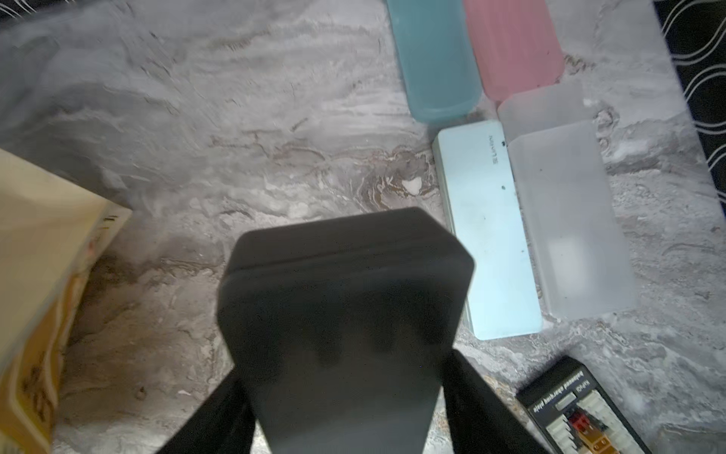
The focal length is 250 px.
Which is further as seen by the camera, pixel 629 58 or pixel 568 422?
pixel 629 58

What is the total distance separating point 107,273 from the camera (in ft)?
0.97

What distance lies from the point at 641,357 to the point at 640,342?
0.01m

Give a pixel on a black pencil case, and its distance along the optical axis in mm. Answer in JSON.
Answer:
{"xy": [346, 283], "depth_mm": 60}

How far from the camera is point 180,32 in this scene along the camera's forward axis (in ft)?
1.04

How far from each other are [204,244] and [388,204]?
8.48 inches

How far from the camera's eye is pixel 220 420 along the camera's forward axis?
0.07 meters

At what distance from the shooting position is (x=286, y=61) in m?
0.30

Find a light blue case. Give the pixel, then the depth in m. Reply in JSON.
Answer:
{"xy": [487, 232], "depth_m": 0.257}

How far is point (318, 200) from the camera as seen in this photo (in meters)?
0.29

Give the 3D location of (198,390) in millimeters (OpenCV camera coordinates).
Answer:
(-170, 171, 278)

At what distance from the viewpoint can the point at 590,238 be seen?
26.3cm

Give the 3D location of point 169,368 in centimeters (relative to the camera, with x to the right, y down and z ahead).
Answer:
(-20.5, 15.1, 28.2)

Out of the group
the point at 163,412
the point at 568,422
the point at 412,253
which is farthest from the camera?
the point at 163,412

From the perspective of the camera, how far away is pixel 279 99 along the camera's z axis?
0.989 feet

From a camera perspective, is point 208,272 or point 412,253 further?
point 208,272

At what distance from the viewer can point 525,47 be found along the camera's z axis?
0.949 ft

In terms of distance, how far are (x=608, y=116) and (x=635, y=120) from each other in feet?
0.09

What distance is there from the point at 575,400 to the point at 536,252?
0.13 metres
